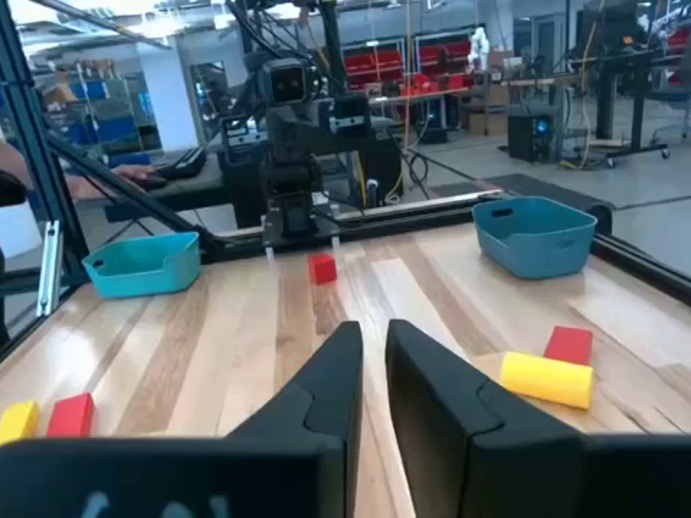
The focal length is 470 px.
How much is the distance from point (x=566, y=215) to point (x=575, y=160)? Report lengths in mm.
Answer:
roughly 4140 mm
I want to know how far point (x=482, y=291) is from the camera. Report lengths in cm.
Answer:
roughly 52.9 cm
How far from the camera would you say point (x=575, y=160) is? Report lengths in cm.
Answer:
roughly 423.7 cm
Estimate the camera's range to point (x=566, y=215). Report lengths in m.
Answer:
roughly 0.597 m
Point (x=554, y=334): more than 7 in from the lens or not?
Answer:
yes
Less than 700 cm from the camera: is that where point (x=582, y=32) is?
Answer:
yes
